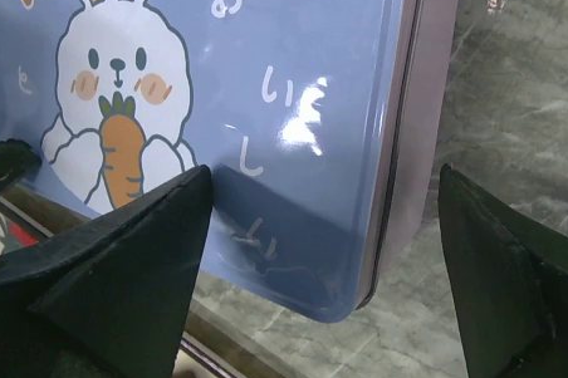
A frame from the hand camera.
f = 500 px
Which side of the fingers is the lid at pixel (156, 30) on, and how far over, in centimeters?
left by 5.2 cm

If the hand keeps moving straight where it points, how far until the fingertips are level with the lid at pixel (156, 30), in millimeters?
38 mm

